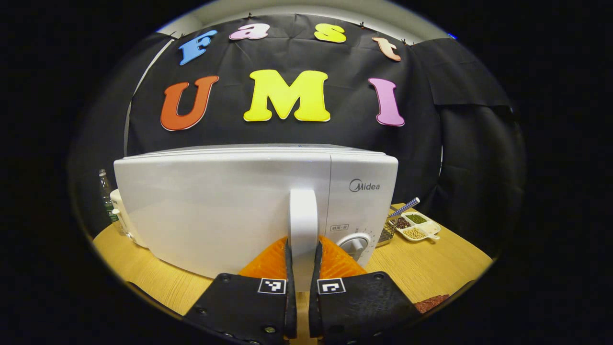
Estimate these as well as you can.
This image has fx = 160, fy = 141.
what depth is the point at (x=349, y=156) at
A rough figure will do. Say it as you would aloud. Twelve centimetres.
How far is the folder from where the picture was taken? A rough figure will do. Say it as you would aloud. Can't see any folder.
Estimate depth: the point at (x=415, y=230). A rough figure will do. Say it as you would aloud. Thirty-one centimetres.
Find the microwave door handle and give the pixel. (x=303, y=225)
